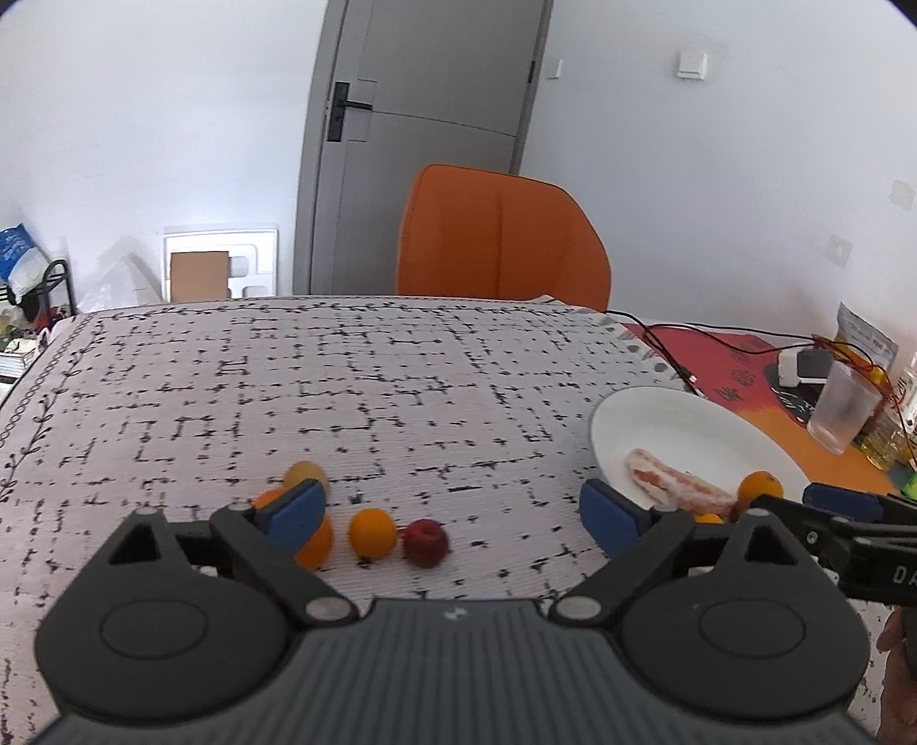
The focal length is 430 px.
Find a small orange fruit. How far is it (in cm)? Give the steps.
Location: (373, 534)
Edge pixels: (348, 533), (398, 533)
Size in pixels = 398 - 348 = 50 px
Real size ~ 2.4 cm
Depth = focal length * real size / size in pixels = 430 * 2.4 / 50 = 20.6 cm
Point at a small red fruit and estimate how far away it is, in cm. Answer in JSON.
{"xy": [424, 541], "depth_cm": 19.5}
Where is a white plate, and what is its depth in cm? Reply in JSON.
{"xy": [695, 435], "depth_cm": 31.7}
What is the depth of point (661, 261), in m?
1.03
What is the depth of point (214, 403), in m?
0.27
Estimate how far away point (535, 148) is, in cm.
152.5
